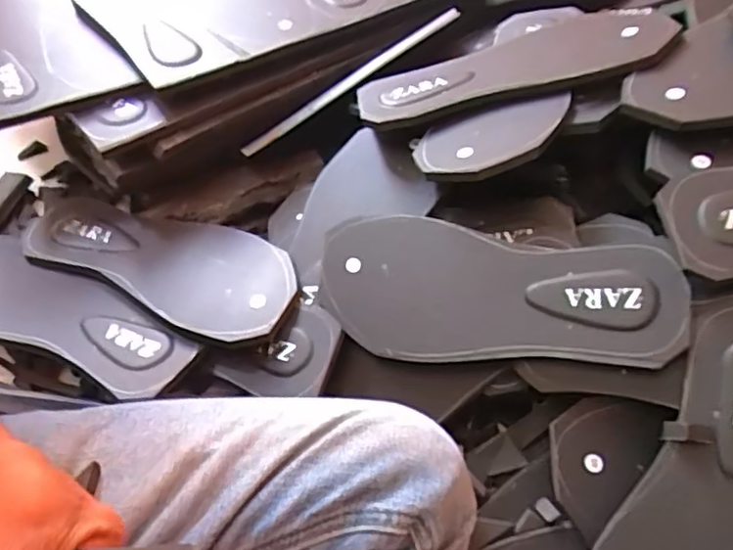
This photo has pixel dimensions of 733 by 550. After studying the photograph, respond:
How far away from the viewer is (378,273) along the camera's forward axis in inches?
18.18

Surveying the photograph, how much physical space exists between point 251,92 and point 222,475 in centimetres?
34.7

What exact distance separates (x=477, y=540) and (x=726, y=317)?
0.679ft

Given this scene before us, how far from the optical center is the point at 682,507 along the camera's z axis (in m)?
0.357

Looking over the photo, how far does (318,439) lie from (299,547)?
2.12 inches

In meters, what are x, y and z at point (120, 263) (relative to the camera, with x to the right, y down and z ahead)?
(-0.199, -0.009, 0.508)

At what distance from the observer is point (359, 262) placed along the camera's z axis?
1.527 ft

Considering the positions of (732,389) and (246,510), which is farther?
(732,389)

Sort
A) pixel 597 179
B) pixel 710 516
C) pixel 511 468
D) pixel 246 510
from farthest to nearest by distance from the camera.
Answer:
pixel 597 179, pixel 511 468, pixel 710 516, pixel 246 510

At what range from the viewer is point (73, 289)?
510 millimetres

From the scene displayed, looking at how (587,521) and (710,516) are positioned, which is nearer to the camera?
(710,516)

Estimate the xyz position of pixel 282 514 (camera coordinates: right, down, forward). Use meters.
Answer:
(-0.042, 0.119, 0.313)

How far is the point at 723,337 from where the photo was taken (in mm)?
373

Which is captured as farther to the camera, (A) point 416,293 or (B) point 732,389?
(A) point 416,293

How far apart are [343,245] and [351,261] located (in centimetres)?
1.5

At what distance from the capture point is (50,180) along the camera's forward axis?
2.021ft

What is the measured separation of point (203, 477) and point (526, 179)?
320 millimetres

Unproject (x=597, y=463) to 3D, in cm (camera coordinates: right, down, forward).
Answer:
(14.7, 12.0, 39.8)

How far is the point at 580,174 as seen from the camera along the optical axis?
0.511 meters

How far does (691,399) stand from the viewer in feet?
1.225

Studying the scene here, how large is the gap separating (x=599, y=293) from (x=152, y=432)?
0.284 metres

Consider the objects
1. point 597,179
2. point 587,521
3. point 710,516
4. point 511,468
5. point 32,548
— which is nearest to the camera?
point 32,548

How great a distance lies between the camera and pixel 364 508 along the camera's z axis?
0.317 metres
